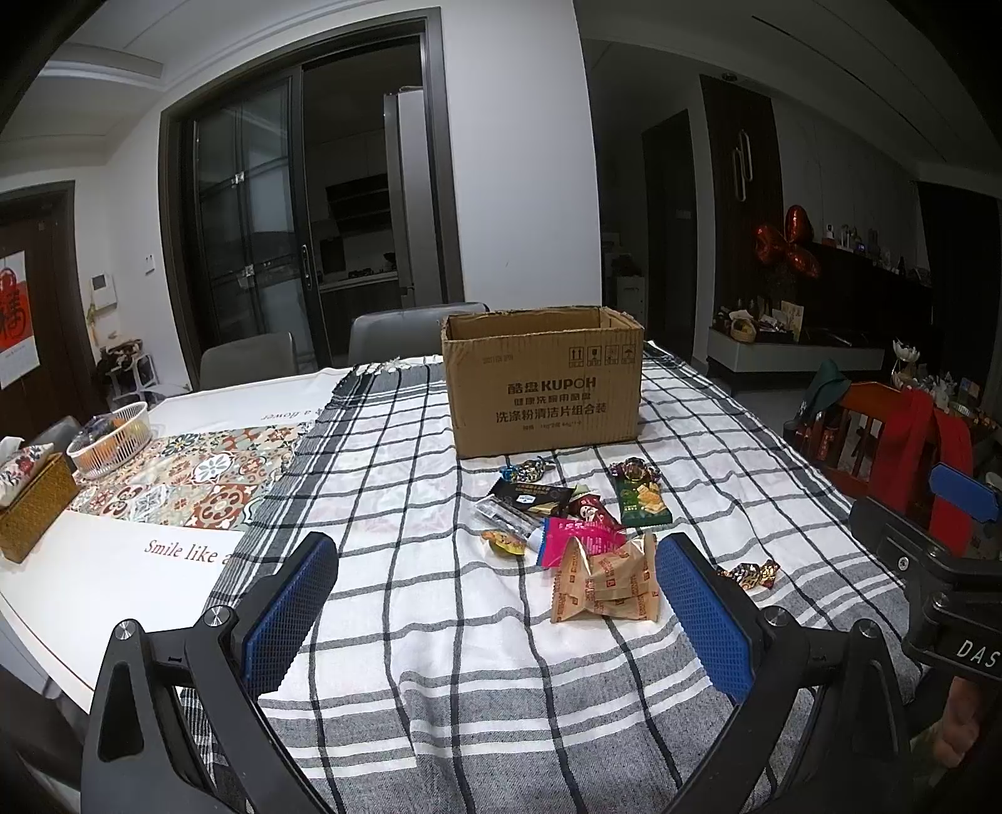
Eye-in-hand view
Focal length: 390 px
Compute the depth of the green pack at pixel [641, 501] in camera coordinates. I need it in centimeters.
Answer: ~35.9 cm
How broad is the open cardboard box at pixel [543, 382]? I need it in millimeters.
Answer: ~228 mm
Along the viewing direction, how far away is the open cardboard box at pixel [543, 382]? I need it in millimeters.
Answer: ~431 mm
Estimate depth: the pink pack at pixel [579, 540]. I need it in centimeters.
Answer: ~27.7 cm
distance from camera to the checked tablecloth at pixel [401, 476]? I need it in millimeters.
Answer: ~452 mm
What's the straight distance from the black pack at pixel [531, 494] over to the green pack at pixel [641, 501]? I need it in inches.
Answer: ~4.4 in
